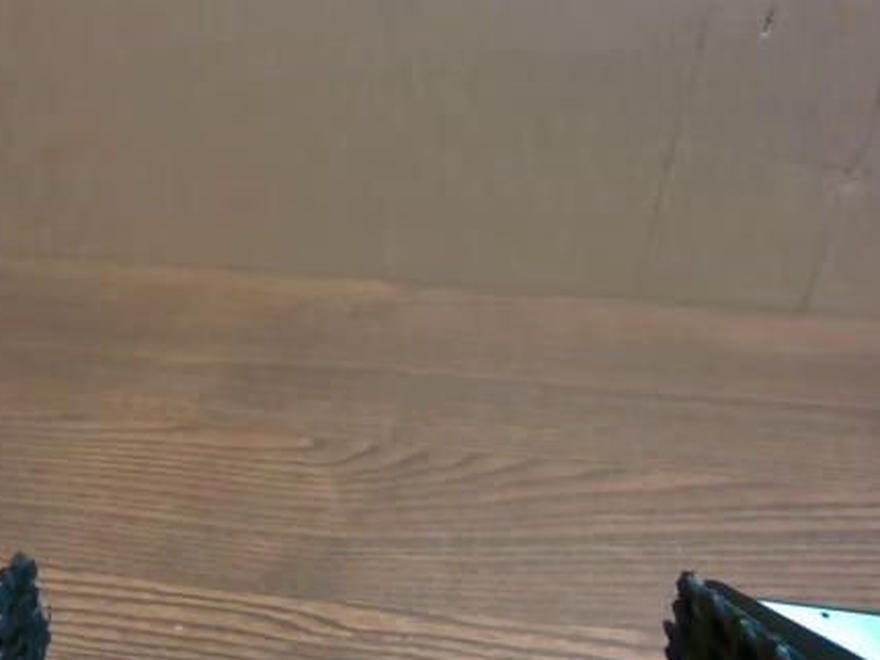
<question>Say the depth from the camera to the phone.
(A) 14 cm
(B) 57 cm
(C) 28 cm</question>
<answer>C</answer>
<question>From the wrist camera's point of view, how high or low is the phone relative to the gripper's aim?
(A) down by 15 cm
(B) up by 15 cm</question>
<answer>A</answer>
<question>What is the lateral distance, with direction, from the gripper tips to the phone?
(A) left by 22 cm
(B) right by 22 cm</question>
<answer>B</answer>
